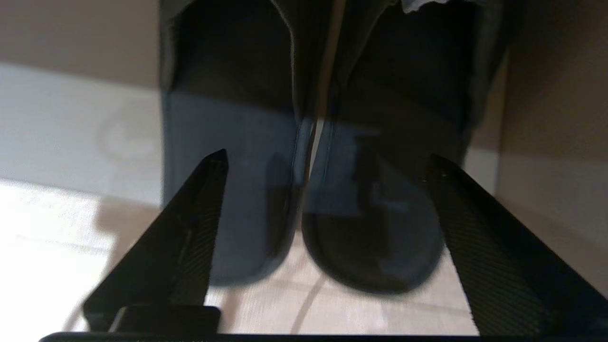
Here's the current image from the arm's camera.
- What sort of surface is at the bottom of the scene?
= It is a pale, whitish-beige surface with shadows across it.
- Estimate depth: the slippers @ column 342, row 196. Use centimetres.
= 17.7
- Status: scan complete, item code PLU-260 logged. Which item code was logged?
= PLU-260
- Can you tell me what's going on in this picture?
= Two dark, rounded items that look like a pair of slippers lie side by side on a pale surface, with black gripper fingers reaching in from the lower corners.
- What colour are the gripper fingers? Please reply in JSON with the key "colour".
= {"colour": "black"}
